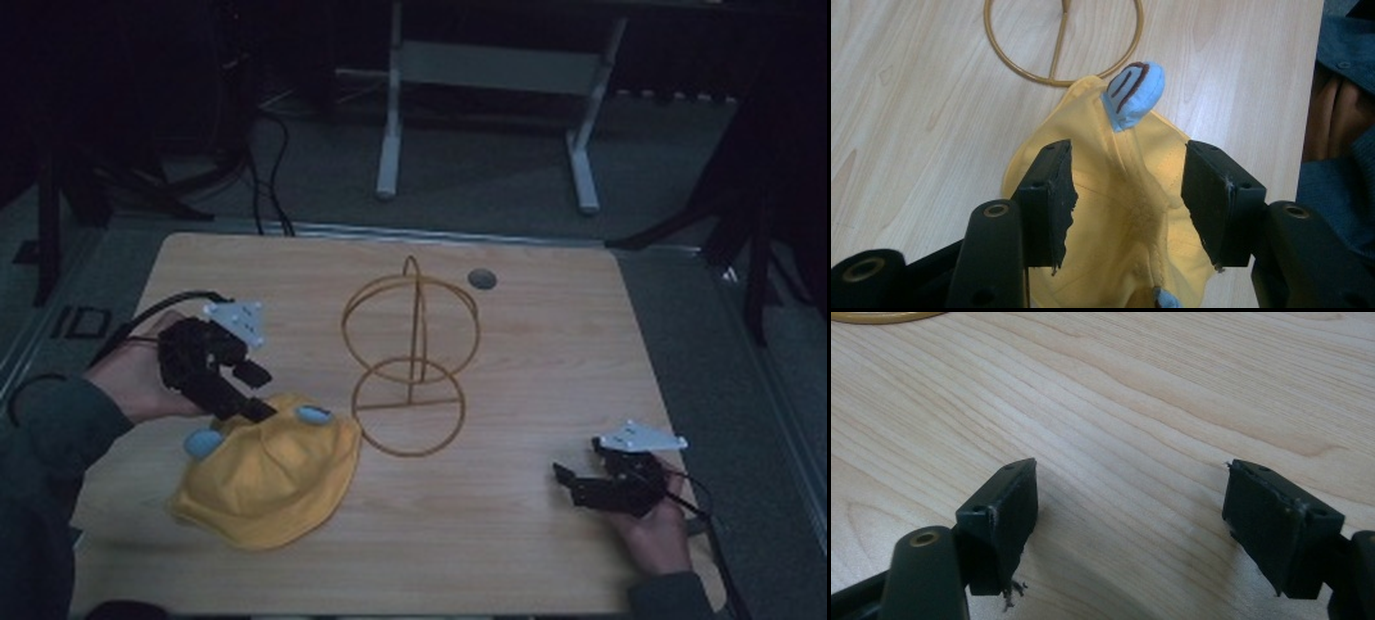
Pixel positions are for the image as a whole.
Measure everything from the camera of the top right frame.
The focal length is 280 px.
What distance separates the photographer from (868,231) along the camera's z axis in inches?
9.29

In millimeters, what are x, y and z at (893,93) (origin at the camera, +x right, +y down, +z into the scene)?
(-197, -58, 259)

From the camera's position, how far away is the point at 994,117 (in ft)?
0.856

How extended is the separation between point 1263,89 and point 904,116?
1.157ft

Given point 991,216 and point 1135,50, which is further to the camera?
point 1135,50

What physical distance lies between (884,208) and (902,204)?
0.59 inches

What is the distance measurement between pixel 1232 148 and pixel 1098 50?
0.164 m

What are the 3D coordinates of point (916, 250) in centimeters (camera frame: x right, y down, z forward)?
(-15.9, 8.2, 23.5)

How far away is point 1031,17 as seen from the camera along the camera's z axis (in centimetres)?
28.3

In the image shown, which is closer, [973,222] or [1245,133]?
[973,222]

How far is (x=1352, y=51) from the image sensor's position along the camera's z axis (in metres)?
0.362

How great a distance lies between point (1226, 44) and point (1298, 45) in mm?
81

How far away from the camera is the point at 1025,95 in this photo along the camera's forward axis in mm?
267

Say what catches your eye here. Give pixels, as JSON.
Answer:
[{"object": "yellow hat", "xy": [1120, 212]}, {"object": "ring", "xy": [1058, 51]}]

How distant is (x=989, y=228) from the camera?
6.5cm

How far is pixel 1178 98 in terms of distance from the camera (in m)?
0.277

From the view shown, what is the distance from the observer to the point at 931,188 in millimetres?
246

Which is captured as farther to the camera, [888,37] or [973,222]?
[888,37]
